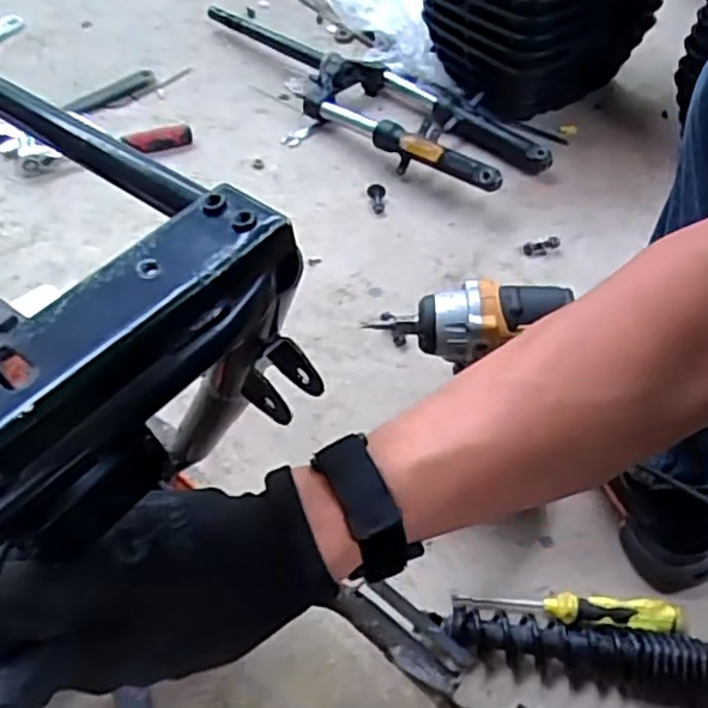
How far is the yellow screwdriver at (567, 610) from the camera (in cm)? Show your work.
Opposite edges: (454, 597), (681, 617)
True span across the line of sight ≈ 20.6 cm
Span in pixels = sqrt((681 - 454)^2 + (617 - 597)^2) = 228 px
Focal length ≈ 720 px
Depth = focal length * true span / span in pixels = 720 * 20.6 / 228 = 65.1 cm
